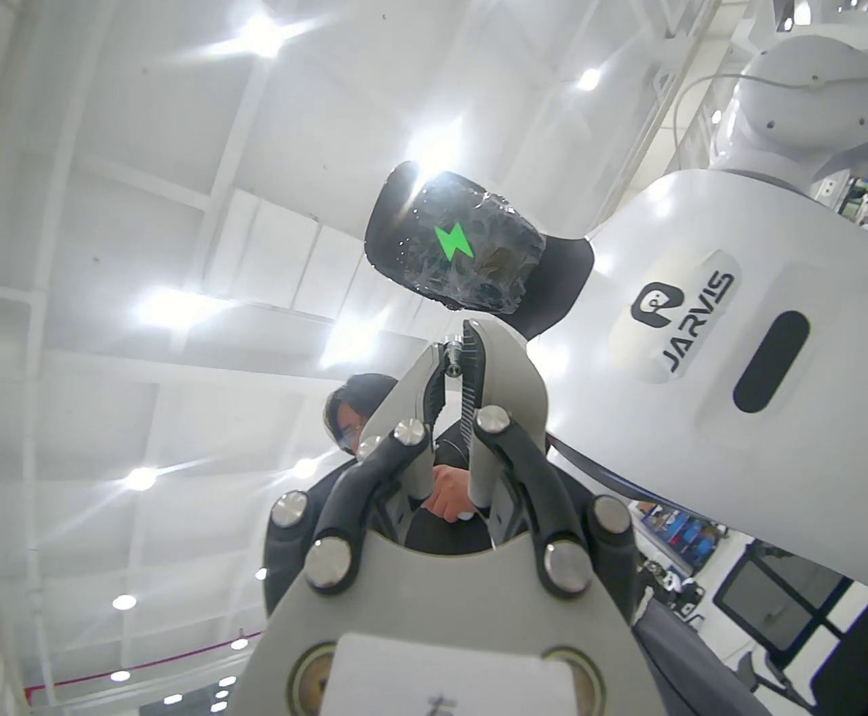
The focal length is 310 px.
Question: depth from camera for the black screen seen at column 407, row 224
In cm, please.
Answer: ~37.9 centimeters

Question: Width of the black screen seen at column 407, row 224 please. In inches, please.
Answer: ~6.1 inches

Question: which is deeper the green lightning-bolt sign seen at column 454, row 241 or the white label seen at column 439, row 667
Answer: the green lightning-bolt sign

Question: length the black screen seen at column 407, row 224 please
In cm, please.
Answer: ~22.3 centimeters

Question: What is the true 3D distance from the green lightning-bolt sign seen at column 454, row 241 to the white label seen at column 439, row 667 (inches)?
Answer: ~14.4 inches

